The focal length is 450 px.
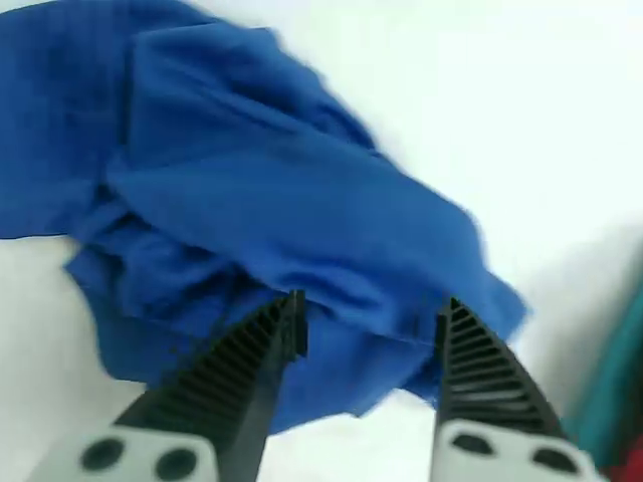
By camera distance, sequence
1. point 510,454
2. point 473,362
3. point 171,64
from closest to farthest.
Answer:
point 510,454 → point 473,362 → point 171,64

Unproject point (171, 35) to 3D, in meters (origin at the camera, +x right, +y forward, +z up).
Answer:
(-0.071, 0.202, 0.091)

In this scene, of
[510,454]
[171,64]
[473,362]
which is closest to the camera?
[510,454]

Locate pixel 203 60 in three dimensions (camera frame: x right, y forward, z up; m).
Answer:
(-0.058, 0.207, 0.082)

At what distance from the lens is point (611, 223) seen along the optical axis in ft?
0.736

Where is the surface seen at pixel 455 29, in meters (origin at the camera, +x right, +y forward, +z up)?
(0.059, 0.217, 0.101)

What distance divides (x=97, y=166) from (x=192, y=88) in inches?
2.30

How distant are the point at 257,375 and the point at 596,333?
0.200 metres

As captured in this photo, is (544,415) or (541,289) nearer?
(544,415)

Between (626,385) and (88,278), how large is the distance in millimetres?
261

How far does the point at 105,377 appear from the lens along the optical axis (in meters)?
0.235

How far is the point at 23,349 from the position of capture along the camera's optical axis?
234 mm

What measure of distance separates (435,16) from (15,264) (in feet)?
0.791

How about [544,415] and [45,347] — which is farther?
[45,347]

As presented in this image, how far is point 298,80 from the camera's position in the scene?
0.207 meters

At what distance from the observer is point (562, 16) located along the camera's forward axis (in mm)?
216

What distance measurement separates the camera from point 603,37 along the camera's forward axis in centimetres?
21.7

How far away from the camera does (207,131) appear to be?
208 mm

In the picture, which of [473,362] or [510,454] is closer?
[510,454]

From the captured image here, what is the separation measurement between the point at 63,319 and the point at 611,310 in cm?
27.7

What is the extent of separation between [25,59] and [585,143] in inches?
10.51

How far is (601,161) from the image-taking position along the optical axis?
22.2 centimetres

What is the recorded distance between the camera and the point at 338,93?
0.221 meters
